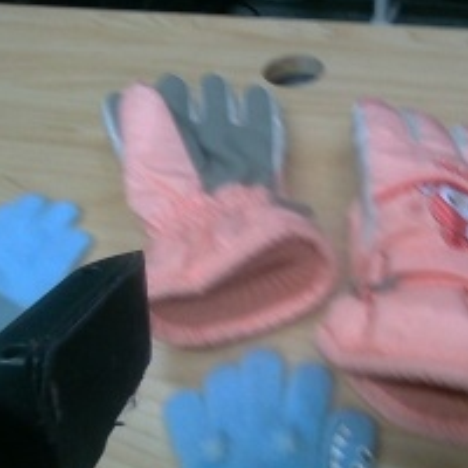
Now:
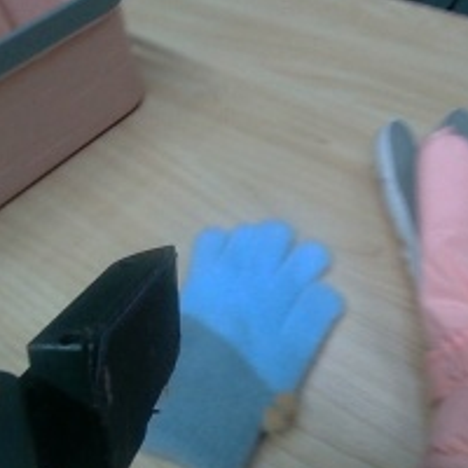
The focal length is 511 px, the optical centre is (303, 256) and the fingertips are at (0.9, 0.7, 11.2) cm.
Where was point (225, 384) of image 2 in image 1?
out of view
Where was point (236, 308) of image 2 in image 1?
out of view
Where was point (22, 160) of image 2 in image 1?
out of view
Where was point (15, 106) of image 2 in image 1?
out of view
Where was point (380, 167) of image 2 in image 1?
[107, 130]
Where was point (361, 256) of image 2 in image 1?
[108, 203]
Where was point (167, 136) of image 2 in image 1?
out of view
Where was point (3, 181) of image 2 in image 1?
out of view
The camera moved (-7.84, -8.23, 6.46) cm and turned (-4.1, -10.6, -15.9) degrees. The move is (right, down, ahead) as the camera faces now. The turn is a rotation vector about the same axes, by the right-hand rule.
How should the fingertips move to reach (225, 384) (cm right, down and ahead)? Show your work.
In image 1: out of view, so can't triangulate
Depth ~ 21.8 cm
Right of the camera = (x - centre x) * depth / focal length = (225 - 303) * 21.8 / 511 = -3.3 cm
Down from the camera = (y - centre y) * depth / focal length = (384 - 256) * 21.8 / 511 = 5.5 cm
Offset = (right, down, depth) - fingertips = (-3.3, 5.5, 21.8) - (0.9, 0.7, 11.2) = (-4.2, 4.8, 10.6) cm
Between the fingers? no
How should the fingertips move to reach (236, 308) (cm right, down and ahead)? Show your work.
In image 1: out of view, so can't triangulate
Depth ~ 24.6 cm
Right of the camera = (x - centre x) * depth / focal length = (236 - 303) * 24.6 / 511 = -3.2 cm
Down from the camera = (y - centre y) * depth / focal length = (308 - 256) * 24.6 / 511 = 2.5 cm
Offset = (right, down, depth) - fingertips = (-3.2, 2.5, 24.6) - (0.9, 0.7, 11.2) = (-4.1, 1.8, 13.4) cm
Between the fingers? no
